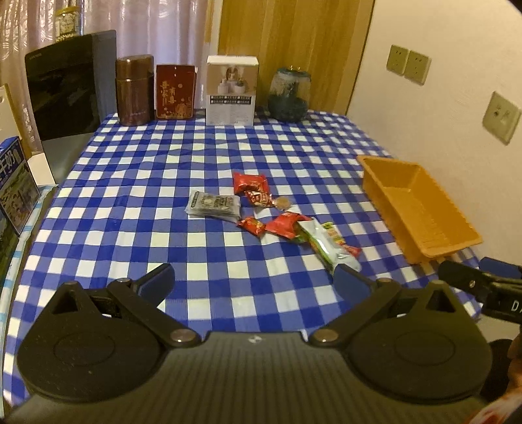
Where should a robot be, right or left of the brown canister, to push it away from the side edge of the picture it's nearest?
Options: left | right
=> left
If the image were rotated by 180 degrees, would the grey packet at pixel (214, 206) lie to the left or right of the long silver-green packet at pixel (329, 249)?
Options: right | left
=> right
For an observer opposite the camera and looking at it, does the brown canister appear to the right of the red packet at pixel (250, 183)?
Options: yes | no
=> yes
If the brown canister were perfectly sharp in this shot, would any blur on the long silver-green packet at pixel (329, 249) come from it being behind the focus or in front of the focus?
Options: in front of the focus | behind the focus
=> in front of the focus
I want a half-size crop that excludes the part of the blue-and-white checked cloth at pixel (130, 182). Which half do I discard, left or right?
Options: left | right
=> left
